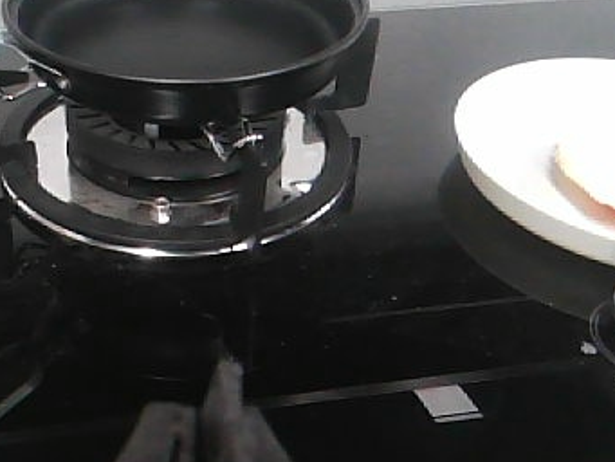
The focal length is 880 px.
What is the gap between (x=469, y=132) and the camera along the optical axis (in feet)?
1.506

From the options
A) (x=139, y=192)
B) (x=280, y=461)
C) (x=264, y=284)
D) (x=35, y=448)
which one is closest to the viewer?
(x=280, y=461)

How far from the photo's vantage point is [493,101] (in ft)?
1.627

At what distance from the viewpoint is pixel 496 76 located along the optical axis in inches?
20.01

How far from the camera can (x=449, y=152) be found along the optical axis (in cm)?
48.7

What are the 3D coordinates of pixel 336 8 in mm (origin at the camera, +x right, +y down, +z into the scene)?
(13, -106, 430)

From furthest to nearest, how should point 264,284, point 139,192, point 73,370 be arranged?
1. point 139,192
2. point 264,284
3. point 73,370

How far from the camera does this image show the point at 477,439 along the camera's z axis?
31.9 centimetres

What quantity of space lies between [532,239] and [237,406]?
0.333 meters

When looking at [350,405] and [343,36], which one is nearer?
[350,405]

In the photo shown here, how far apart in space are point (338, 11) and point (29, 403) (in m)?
0.233

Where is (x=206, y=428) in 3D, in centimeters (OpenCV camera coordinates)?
(-1.3, 2.6, 11.6)

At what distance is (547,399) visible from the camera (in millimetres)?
340

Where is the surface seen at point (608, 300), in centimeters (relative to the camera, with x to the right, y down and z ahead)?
(12.6, 3.0, 39.0)

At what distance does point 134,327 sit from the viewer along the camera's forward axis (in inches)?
13.72

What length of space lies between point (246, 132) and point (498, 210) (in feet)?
0.478

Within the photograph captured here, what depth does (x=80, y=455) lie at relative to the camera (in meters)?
0.293

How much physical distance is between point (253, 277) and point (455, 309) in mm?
86

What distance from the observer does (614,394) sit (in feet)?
1.137

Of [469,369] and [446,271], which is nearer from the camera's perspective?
[469,369]

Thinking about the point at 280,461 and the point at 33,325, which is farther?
the point at 33,325

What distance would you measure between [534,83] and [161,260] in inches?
9.83

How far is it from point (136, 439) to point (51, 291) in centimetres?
26.6
